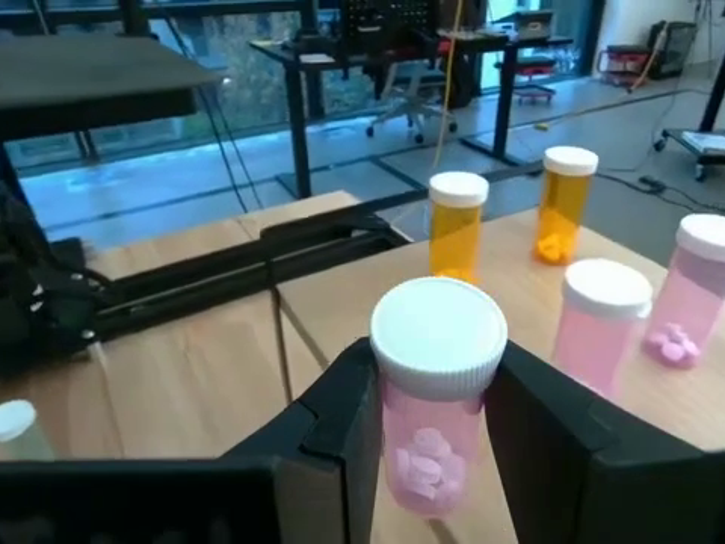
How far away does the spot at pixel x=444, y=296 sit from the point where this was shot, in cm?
10 cm

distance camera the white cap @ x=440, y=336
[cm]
9 cm

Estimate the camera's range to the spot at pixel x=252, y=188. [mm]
2848 mm

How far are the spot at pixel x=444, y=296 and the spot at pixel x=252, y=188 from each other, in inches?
113 in

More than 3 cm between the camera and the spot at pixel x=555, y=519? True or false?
true

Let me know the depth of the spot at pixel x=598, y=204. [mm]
2547 mm

